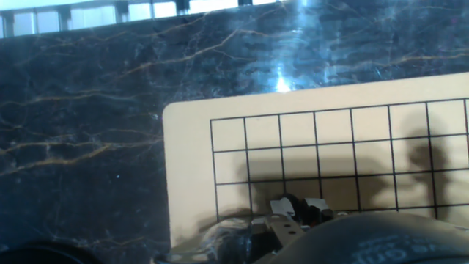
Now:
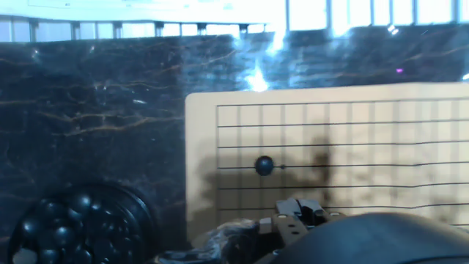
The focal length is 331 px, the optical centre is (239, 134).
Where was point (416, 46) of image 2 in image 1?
out of view
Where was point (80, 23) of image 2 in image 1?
[14, 14]
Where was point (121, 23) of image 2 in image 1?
[69, 9]
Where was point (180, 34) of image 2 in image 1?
[152, 16]
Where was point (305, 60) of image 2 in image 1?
[344, 40]
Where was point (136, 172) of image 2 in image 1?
[96, 227]
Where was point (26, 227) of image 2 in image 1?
out of view
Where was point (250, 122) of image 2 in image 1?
[264, 143]
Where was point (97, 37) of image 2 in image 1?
[36, 31]
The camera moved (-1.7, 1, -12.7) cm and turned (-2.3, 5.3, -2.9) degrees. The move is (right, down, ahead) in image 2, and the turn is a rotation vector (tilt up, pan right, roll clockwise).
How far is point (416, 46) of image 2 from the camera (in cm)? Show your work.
Match in image 1: out of view, so can't triangulate
Estimated depth: about 35.5 cm
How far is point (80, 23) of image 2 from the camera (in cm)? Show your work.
Match in image 1: (14, 14)
Lens distortion: small
Corrected for the turn = (14, 14) rotated by (2.3, -5.3, 2.9) degrees = (-31, -24)
Shift in x = -31 - 80 = -111 px
Pixels from centre = -31 - 239 = -270 px
Depth = (focal length * move right - pixels from centre * move ahead) / shift = (331 * (-1.7) - (-270) * (-12.7)) / (-111) = (-562.7 - 3429) / (-111) = -3991.7 / (-111) = 36.0 cm
